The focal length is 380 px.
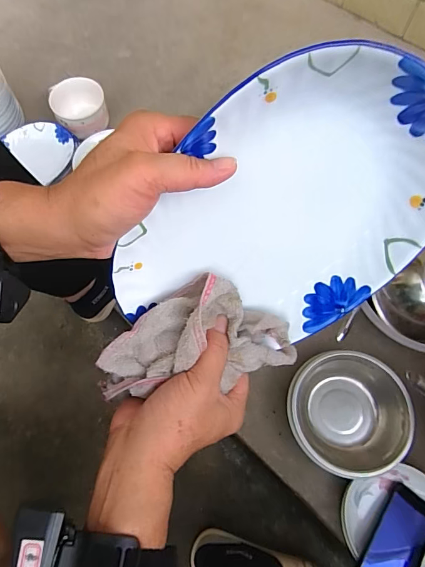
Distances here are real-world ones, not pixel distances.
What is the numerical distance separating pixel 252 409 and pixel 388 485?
9.80 inches

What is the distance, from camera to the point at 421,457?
0.657 metres

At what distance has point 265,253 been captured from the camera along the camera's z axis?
0.317 m

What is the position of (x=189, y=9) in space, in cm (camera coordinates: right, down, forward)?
(-7.7, -91.9, 125.7)

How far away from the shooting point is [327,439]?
0.690m

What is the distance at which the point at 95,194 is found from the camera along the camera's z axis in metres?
0.226

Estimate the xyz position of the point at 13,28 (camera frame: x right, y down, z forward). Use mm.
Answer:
(-594, -761, 1095)

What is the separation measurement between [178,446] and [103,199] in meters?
0.181

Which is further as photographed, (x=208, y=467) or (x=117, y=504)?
(x=208, y=467)

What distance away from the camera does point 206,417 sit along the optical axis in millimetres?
293

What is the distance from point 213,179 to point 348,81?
0.320 feet

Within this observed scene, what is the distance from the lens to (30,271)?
510 millimetres

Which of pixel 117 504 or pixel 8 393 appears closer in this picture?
pixel 117 504

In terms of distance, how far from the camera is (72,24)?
111.4 cm

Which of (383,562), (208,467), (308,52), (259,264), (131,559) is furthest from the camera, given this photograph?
(208,467)

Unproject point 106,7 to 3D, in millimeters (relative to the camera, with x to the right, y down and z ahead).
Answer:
(-336, -868, 1170)

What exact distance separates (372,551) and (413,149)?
2.007 feet

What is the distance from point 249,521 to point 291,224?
63.9 cm

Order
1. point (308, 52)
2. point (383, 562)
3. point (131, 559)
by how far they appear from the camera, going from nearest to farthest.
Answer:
1. point (308, 52)
2. point (131, 559)
3. point (383, 562)

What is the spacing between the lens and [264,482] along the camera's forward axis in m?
0.735

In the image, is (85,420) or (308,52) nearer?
(308,52)

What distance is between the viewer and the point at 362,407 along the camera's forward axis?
708 millimetres

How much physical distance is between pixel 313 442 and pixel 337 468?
0.164ft
